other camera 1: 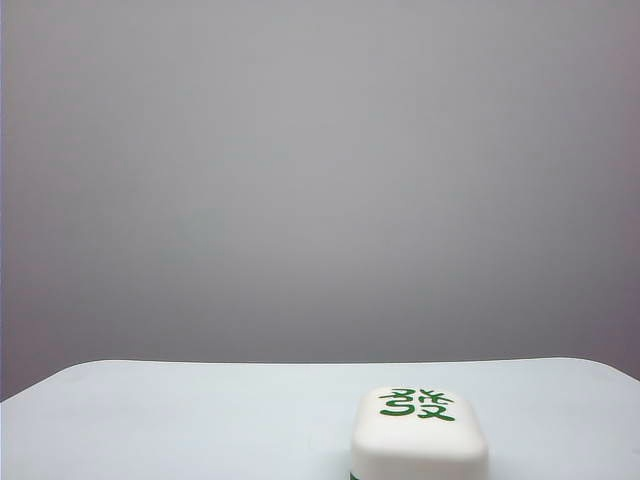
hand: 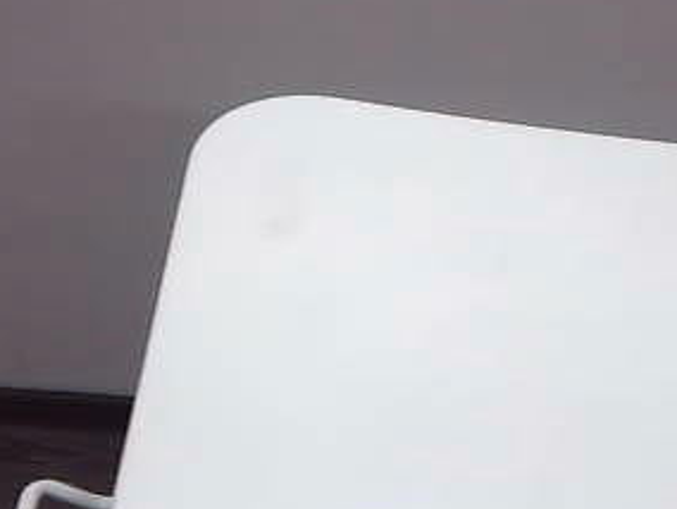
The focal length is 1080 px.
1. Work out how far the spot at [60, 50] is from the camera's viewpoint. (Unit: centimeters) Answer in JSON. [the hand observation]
{"value_cm": 84.5}
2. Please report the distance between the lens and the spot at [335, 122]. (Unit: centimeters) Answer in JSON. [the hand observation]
{"value_cm": 46.2}
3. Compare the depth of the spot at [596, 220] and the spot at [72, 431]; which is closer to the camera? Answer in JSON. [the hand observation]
{"value": "spot at [596, 220]"}
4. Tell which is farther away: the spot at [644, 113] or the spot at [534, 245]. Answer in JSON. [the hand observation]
{"value": "spot at [644, 113]"}
